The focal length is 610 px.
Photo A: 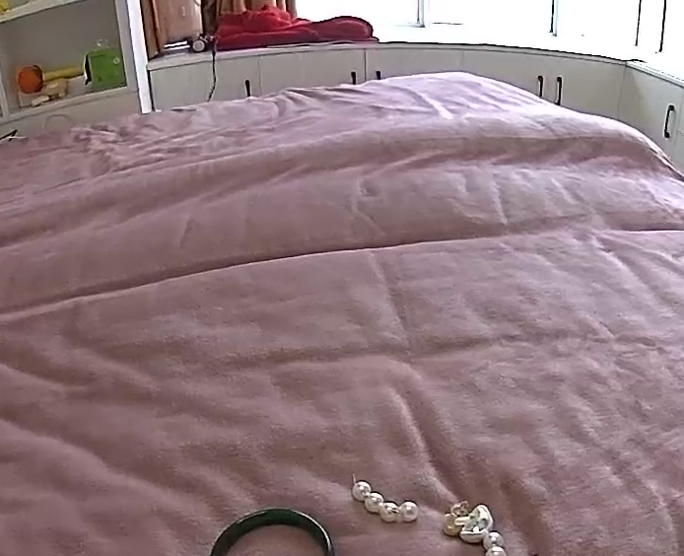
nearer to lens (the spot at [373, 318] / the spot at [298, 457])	The spot at [298, 457].
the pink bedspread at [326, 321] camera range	53.7 cm.
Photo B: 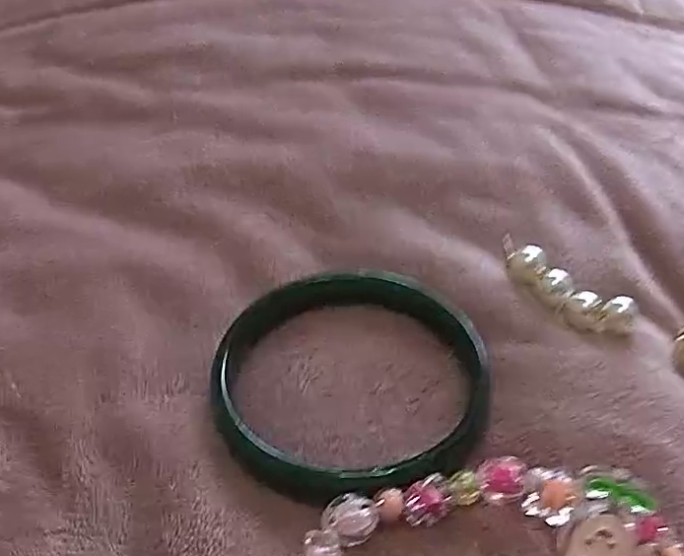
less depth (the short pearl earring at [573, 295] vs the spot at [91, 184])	The short pearl earring at [573, 295].
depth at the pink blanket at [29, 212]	22.7 cm.
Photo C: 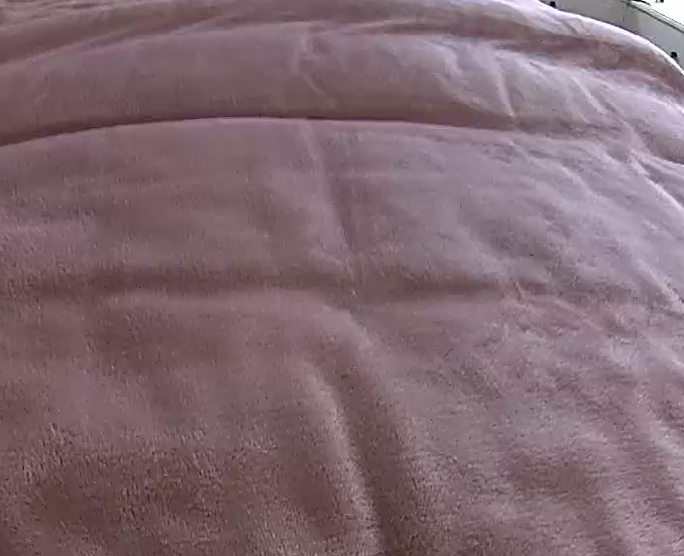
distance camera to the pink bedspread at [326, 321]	24.3 cm.
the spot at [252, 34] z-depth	51.5 cm.
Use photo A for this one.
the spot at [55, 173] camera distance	110.9 cm.
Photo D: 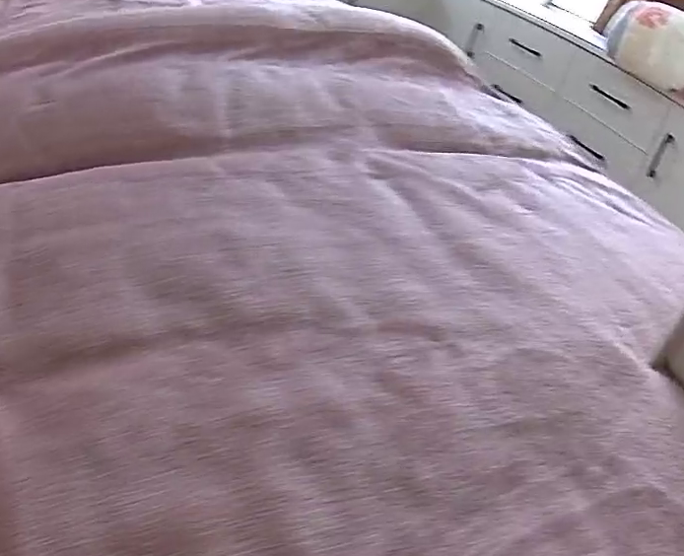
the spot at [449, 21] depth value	200.8 cm.
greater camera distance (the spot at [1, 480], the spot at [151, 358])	The spot at [151, 358].
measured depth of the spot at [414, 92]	66.0 cm.
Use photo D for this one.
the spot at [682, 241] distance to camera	57.8 cm.
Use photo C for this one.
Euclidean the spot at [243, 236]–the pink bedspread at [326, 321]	7.2 cm.
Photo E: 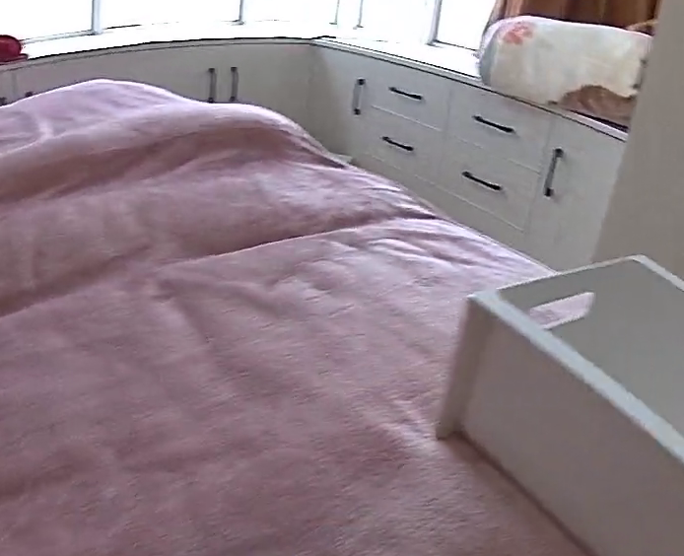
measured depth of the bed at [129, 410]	35.4 cm.
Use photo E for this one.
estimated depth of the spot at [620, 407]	24.4 cm.
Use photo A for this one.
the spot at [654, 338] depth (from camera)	50.3 cm.
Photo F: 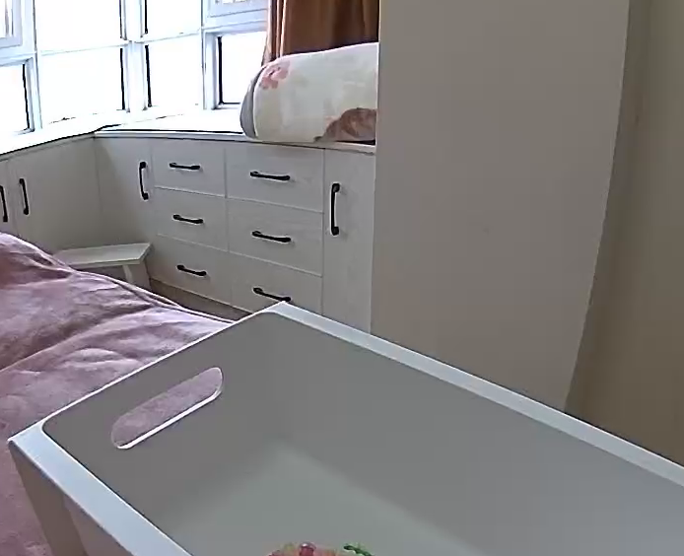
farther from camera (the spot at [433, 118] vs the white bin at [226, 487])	The spot at [433, 118].
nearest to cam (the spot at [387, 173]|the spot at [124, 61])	The spot at [387, 173].
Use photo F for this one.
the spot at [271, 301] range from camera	171.8 cm.
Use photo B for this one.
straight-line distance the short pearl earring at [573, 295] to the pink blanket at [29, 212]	20.7 cm.
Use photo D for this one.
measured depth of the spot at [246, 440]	24.1 cm.
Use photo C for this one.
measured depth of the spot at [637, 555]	16.5 cm.
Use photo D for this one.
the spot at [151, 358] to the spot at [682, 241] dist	55.0 cm.
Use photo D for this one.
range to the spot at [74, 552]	18.2 cm.
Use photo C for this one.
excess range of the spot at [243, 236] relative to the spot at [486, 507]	11.3 cm.
